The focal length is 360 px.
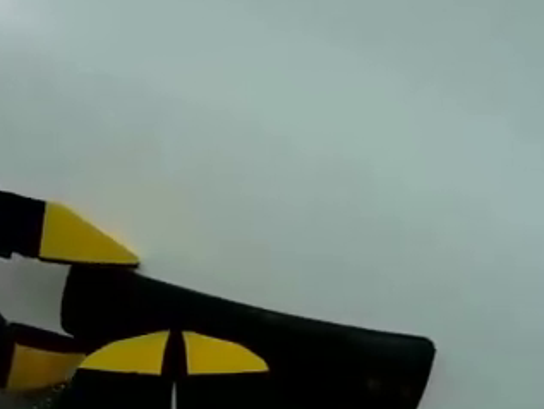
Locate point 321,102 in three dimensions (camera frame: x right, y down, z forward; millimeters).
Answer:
(23, -44, 155)

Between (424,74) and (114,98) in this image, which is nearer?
(424,74)

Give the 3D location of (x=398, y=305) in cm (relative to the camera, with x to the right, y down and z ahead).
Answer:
(5.2, 4.0, 13.5)

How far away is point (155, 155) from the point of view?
161 millimetres

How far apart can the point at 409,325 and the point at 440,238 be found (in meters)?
0.04

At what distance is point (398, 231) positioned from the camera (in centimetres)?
14.0

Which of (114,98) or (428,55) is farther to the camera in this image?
(114,98)

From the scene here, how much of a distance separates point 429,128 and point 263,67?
0.268 feet

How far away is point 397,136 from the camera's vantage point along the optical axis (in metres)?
0.15

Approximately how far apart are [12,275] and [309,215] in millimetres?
159

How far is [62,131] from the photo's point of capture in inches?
6.81

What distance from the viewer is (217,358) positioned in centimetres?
9.7

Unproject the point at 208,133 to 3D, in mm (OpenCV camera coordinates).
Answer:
(-28, -32, 160)

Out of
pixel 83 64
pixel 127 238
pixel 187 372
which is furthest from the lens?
pixel 83 64

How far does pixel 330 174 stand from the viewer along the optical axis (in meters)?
0.15

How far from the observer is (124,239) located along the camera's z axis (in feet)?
0.51

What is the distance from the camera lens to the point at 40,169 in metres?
0.17

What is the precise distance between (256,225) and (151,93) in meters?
0.09

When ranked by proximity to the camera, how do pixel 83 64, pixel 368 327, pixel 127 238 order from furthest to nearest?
1. pixel 83 64
2. pixel 127 238
3. pixel 368 327

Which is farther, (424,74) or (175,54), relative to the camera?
(175,54)

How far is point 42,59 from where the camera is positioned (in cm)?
18.8

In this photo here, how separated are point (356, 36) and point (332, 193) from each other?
7.6 cm

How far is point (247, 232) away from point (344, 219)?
0.04m
